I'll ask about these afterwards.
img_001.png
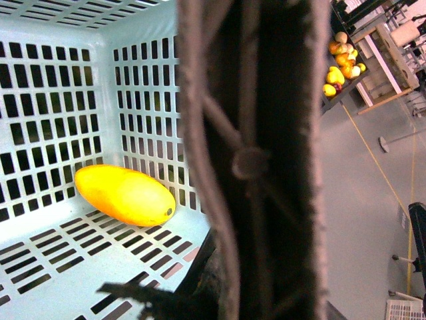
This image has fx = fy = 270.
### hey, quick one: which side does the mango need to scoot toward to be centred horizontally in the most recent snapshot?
right

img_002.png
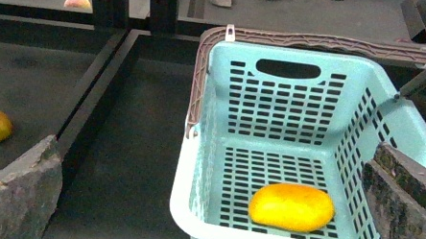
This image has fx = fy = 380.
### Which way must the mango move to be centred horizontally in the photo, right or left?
left

